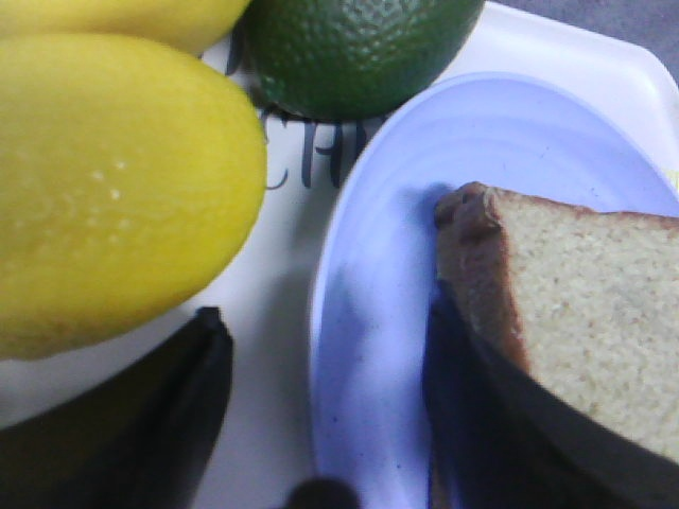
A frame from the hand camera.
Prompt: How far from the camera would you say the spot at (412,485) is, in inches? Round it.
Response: About 6 inches.

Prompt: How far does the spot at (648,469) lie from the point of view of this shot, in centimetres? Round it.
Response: Somewhere near 6 centimetres.

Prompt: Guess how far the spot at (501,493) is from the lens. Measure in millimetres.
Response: The spot at (501,493) sits about 82 millimetres away.

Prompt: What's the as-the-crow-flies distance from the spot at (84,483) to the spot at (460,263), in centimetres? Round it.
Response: I get 12 centimetres.

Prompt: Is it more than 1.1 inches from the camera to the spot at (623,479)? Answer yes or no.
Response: Yes

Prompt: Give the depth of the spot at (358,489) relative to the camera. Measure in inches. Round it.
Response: Roughly 6 inches from the viewpoint.

